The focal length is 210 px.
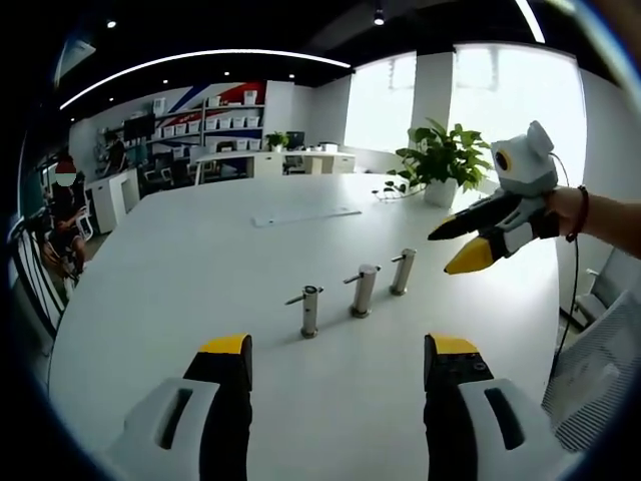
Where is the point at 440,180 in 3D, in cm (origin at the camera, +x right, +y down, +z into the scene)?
(39.7, -23.9, 70.0)

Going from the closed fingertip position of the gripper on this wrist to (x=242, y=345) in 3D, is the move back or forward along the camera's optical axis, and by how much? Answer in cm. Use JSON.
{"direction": "back", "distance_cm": 3.1}

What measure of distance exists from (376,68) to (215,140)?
3.804 metres

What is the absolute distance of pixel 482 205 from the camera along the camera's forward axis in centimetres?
19.9

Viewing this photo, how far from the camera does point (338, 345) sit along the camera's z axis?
0.206 meters

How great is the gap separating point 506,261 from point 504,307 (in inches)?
8.74

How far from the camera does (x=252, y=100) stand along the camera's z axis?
3977 millimetres

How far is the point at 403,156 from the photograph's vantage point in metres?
0.756

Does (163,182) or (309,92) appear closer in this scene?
(163,182)

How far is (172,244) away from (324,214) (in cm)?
37.7

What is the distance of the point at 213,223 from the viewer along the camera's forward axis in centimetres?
44.4

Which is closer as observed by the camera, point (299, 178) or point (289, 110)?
point (299, 178)

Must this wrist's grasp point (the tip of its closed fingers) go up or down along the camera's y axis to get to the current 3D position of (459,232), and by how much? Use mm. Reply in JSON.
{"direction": "up", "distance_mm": 72}

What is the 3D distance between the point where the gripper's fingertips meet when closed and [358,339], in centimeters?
11.2

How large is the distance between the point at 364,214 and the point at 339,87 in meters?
4.983

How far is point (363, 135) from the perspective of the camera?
3.766 meters

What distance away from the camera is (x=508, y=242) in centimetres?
15.2

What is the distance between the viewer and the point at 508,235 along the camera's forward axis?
151 millimetres

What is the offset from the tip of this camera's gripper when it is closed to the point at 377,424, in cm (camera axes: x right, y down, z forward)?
(3.2, 9.1, 1.1)

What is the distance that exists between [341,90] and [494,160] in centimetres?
513.0

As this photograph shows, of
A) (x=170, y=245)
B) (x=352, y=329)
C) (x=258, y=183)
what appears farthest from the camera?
(x=258, y=183)

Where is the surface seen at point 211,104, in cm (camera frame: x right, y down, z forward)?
(-283.5, -323.7, 350.6)

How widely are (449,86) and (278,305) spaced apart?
3087mm

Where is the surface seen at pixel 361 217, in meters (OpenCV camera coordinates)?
(0.071, -0.070, 0.553)

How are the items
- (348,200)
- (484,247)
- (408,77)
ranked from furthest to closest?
(408,77) > (348,200) > (484,247)

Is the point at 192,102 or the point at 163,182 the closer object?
the point at 163,182

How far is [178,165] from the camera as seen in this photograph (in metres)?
3.114
